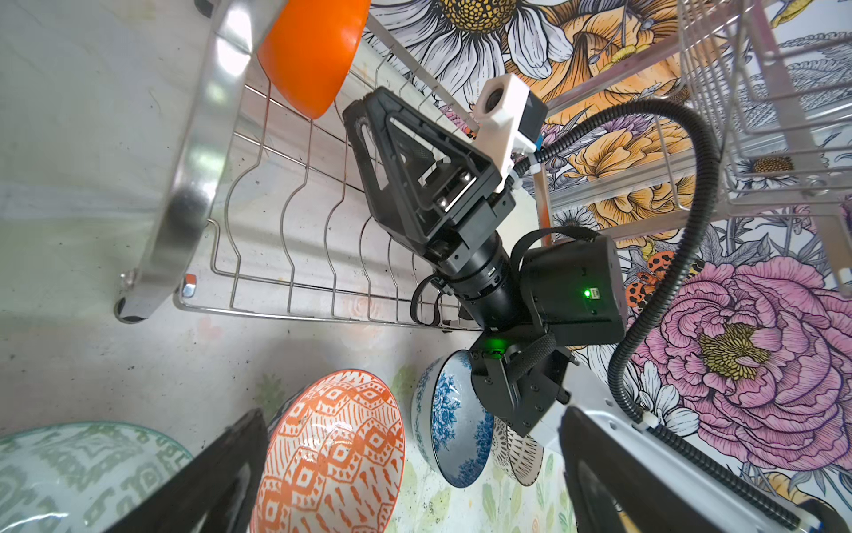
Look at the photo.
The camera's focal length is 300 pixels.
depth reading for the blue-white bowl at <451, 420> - 35.4 cm.
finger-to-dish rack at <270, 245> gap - 20.1 cm.
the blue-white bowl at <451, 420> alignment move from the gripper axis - Right 4.5 cm, down 23.4 cm.
